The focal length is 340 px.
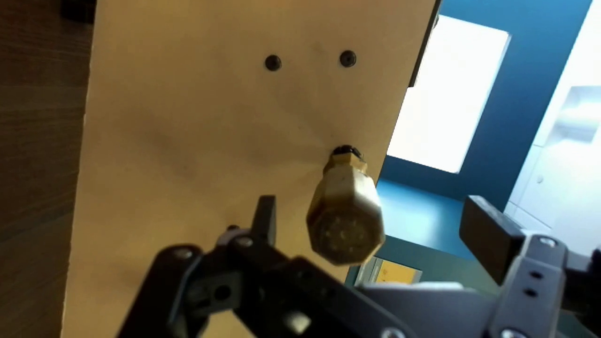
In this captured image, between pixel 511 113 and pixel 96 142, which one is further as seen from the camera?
pixel 511 113

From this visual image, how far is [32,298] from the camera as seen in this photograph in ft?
3.697

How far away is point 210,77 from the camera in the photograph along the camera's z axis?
0.315m

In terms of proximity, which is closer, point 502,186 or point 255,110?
point 255,110

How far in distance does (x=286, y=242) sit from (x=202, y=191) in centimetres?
9.8

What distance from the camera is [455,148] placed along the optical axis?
3.408 meters

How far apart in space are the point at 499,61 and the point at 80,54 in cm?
331.5

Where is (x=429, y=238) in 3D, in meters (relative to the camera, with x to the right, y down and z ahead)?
(0.771, 0.415, 2.100)

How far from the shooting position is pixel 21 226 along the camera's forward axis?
1.014 metres

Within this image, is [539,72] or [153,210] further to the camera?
[539,72]

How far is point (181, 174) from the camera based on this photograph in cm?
34.0

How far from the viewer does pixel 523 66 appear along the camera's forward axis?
311.6 centimetres

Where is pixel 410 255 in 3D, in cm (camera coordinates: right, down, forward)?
(61.9, 49.6, 199.8)

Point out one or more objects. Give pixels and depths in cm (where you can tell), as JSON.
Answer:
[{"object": "side panel", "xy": [187, 117], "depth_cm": 32.7}, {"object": "black bearing", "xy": [348, 149]}]

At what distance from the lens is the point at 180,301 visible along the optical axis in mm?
88

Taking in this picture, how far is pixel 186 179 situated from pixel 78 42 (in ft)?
3.207

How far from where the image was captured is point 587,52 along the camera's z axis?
9.289 ft

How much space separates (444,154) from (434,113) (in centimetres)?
42.7
